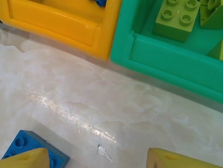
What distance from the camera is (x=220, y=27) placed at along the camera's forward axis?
178 mm

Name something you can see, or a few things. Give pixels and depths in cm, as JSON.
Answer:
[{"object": "orange-yellow bin", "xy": [60, 15], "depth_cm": 15.4}, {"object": "blue lego", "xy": [28, 143], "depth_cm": 15.1}]

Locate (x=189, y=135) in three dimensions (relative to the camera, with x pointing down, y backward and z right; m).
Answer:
(0.044, -0.160, 0.066)

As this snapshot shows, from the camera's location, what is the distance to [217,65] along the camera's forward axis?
0.129m

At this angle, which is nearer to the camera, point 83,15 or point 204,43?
point 204,43

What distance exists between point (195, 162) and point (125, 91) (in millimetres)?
106

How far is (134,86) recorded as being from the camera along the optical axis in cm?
17.7

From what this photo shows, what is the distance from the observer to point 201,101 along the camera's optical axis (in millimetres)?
167

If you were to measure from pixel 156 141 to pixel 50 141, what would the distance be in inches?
3.79

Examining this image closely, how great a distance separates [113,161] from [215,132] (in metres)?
0.089

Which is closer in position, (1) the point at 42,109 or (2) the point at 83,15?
(1) the point at 42,109

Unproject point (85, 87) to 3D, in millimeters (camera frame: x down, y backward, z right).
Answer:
(4, -181, -26)

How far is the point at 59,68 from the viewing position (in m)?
0.190

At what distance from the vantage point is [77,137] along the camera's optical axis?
168 millimetres

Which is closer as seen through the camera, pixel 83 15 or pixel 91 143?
pixel 91 143

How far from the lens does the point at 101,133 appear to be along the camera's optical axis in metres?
0.167

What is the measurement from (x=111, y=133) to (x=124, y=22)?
0.310 feet

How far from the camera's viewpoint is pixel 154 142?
0.161m
